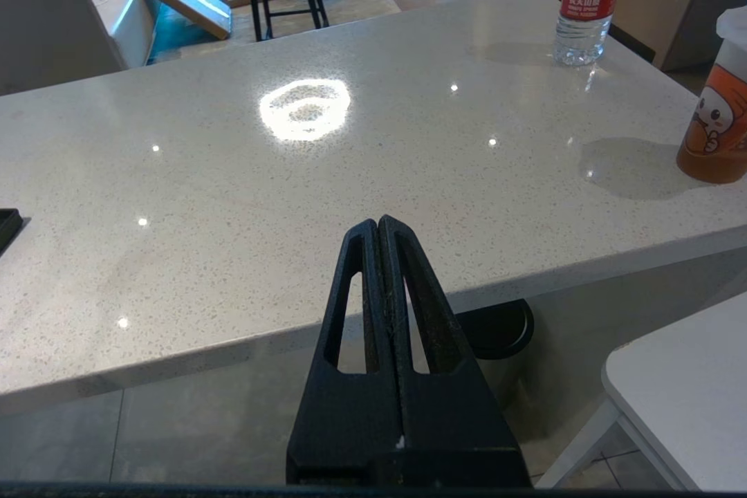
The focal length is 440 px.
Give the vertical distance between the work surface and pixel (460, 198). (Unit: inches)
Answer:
It's 0 inches up.
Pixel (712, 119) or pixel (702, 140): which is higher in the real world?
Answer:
It's pixel (712, 119).
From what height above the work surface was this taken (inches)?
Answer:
The camera is at 12 inches.
